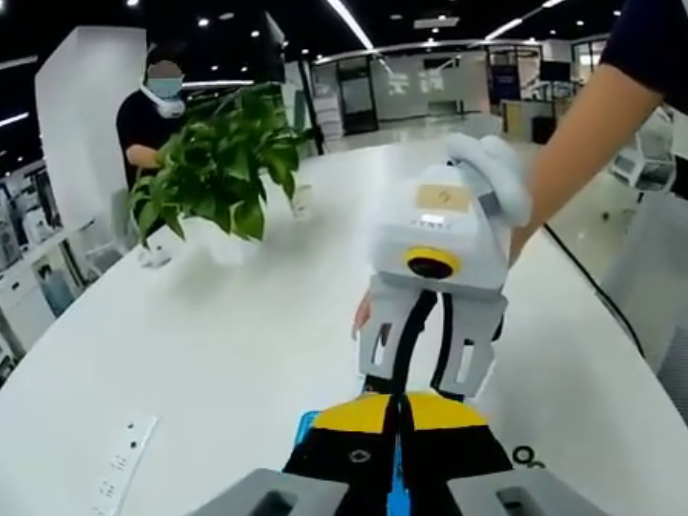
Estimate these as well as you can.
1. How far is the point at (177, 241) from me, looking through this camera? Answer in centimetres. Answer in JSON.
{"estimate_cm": 93}
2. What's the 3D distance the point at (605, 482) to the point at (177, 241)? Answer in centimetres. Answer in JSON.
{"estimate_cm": 110}
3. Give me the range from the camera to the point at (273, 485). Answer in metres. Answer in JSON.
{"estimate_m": 0.06}
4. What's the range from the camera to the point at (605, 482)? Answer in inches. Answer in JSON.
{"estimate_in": 6}
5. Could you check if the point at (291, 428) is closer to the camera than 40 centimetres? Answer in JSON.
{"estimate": true}
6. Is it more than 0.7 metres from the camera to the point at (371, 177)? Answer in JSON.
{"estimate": true}
